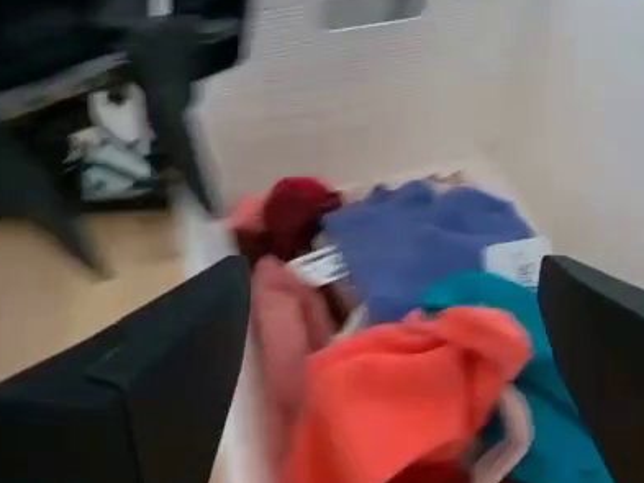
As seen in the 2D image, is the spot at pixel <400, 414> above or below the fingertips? Below
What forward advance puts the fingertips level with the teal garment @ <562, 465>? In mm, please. 75 millimetres
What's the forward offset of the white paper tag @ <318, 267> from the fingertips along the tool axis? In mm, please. 180 millimetres
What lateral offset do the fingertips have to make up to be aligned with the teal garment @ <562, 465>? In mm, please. 85 millimetres right
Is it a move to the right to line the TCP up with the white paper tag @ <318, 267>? No
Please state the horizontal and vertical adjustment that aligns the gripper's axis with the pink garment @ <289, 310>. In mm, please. 38 millimetres left / 104 millimetres down
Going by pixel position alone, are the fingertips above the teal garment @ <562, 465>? Yes
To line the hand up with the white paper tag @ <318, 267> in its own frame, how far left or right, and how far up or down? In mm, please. 23 millimetres left / 92 millimetres down
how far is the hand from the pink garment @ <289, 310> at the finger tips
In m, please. 0.19 metres
